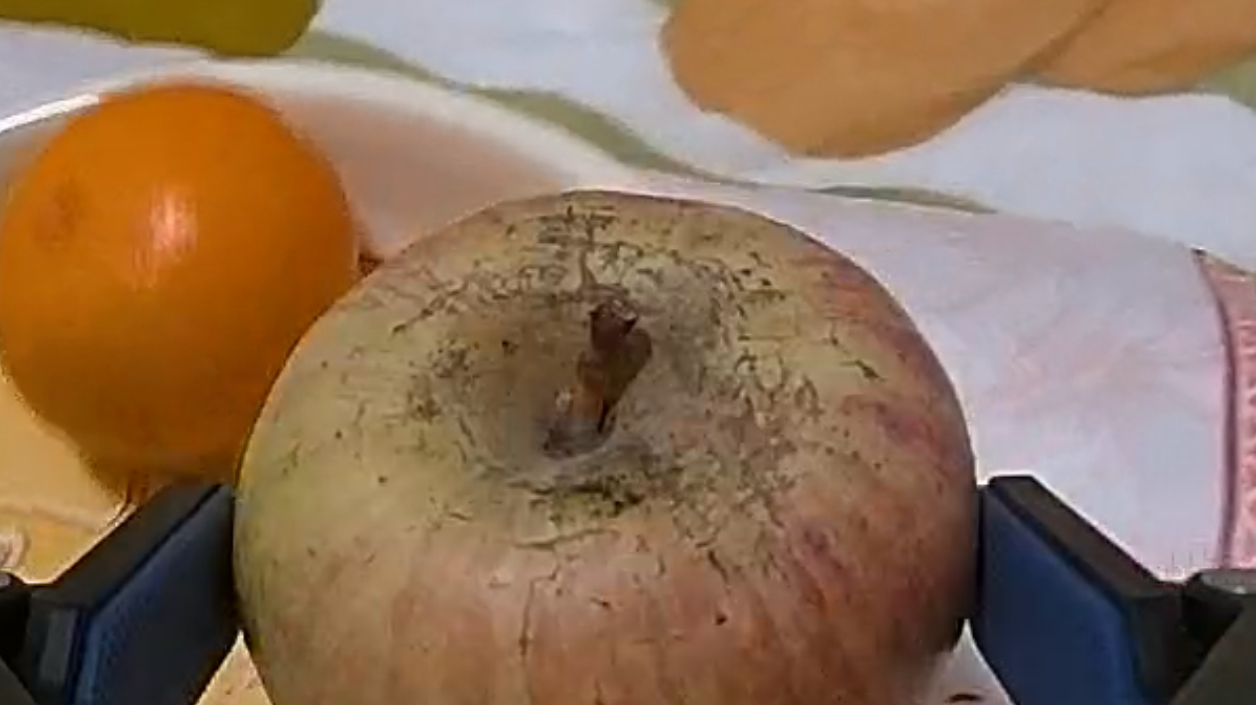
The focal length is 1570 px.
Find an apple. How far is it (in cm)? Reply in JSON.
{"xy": [603, 552], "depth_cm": 11.5}
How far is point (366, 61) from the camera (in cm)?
54.4
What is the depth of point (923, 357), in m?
0.13
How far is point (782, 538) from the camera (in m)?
0.12
